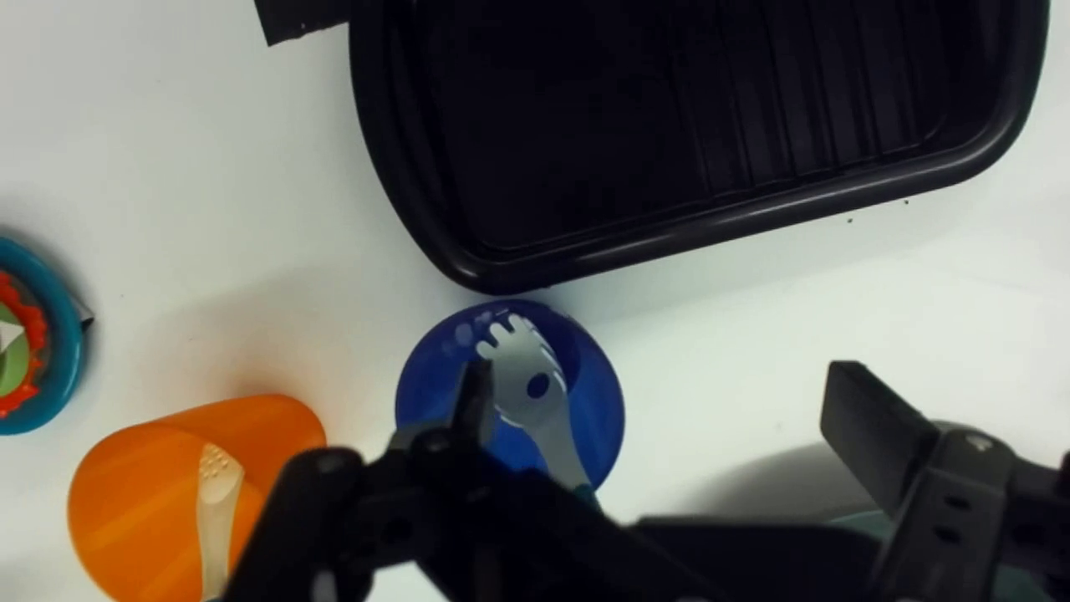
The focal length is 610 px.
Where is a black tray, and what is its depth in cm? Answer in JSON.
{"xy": [603, 135], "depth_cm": 26.3}
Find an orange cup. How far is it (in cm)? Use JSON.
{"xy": [131, 500], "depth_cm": 24.8}
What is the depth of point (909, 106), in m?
0.25
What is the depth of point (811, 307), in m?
0.27
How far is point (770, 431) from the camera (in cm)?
28.0
